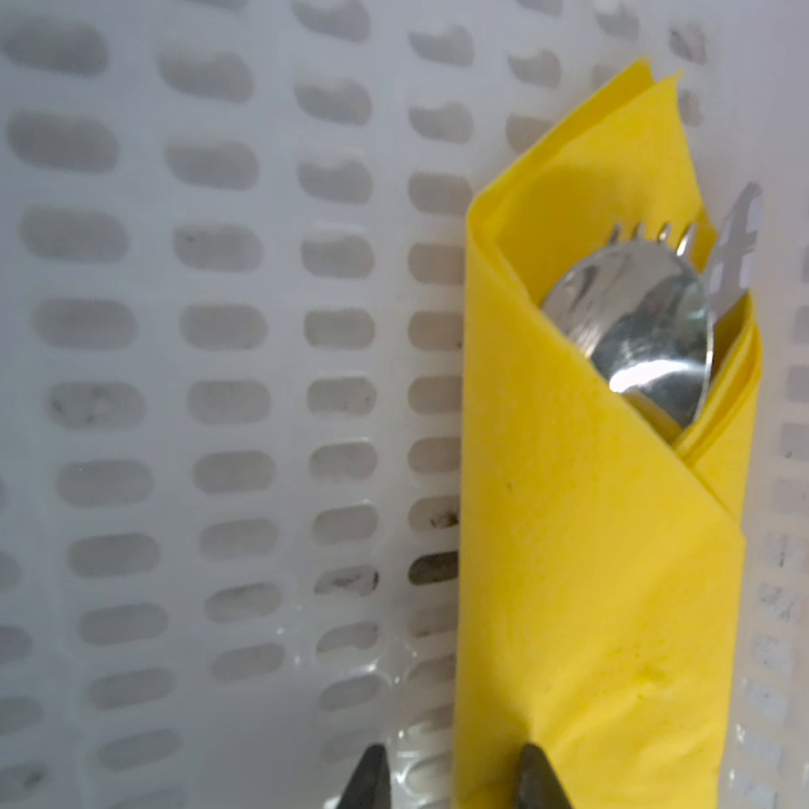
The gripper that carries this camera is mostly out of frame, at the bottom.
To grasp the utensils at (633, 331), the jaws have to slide right.
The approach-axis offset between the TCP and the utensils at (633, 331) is 20mm.
